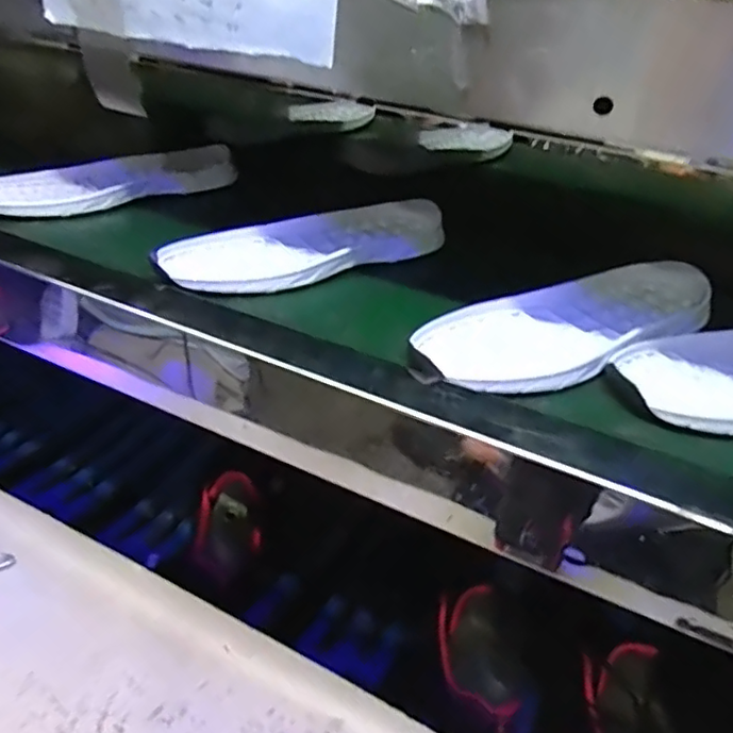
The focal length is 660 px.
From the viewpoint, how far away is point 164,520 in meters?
0.80

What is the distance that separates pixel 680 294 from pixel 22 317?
847 mm

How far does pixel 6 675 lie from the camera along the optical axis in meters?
0.57

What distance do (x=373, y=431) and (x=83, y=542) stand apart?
2.334ft

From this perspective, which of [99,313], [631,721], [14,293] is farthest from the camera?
[99,313]

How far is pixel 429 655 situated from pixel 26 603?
0.40m

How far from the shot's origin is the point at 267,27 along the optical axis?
44.8 cm

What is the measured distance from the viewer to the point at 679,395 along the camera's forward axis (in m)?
0.44

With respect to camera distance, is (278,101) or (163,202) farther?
(278,101)

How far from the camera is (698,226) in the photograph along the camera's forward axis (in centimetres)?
73.4

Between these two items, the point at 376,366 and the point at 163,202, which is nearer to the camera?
the point at 376,366

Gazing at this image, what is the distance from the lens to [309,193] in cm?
91.5

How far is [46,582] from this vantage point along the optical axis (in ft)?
2.10

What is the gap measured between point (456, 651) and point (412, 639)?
0.10 m

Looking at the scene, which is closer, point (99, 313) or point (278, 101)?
point (278, 101)

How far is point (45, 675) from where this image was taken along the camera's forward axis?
1.866ft

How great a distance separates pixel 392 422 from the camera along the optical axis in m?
1.33

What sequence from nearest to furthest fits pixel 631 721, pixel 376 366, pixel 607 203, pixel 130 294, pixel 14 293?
pixel 376 366 → pixel 130 294 → pixel 631 721 → pixel 607 203 → pixel 14 293

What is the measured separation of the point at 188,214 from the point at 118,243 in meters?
0.09

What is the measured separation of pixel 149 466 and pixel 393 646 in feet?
1.49

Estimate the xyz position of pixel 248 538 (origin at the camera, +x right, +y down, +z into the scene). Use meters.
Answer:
(-0.131, 0.191, 0.725)

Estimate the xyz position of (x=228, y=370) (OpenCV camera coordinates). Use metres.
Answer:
(-0.248, 0.008, 1.172)

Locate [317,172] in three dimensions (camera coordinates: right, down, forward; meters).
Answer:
(-0.068, -0.266, 0.899)
